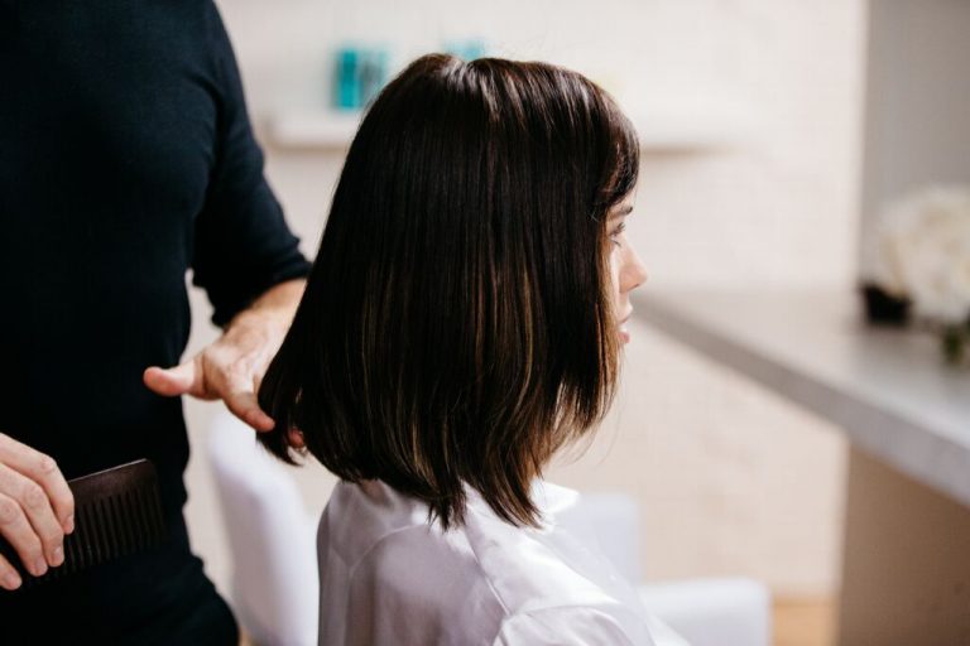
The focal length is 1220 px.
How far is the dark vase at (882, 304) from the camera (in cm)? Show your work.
Edge pixels: (863, 304), (910, 304)
True span: about 7.8 cm
Span in pixels = 910 - 863 = 47 px
Distance from the camera = focal length * true span / span in pixels = 1220 * 7.8 / 47 = 202.5 cm
